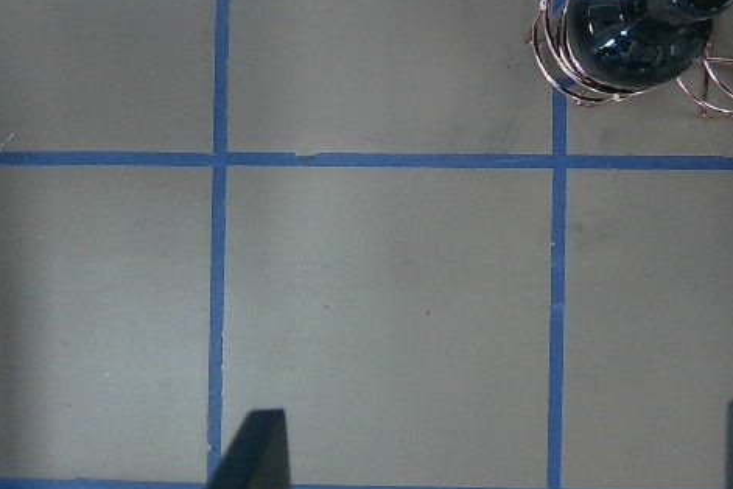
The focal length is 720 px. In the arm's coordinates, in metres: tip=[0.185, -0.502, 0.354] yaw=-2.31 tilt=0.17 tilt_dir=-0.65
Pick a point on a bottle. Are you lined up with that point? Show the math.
Bottle: at (643, 7)
Spot straight below the gripper: (476, 268)
Offset right in the image: about 0.074 m
Offset up in the image: about 0.131 m
Image right, in the arm's axes = (cos(yaw), sin(yaw)) = (cos(-2.31), sin(-2.31)) = (-0.674, -0.739)
Image up, in the arm's axes = (-sin(yaw), cos(yaw)) = (0.739, -0.674)
Move = offset right * image right + offset up * image up = 0.074 * (-0.674, -0.739) + 0.131 * (0.739, -0.674) = (0.047, -0.143) m
Goal = tip + move = (0.185, -0.502) + (0.047, -0.143) = (0.232, -0.645) m
Length of the move = sqrt(0.047^2 + (-0.143)^2) = 0.151 m
Lined up (within 0.02 m)? 0.151 >= 0.02, so no
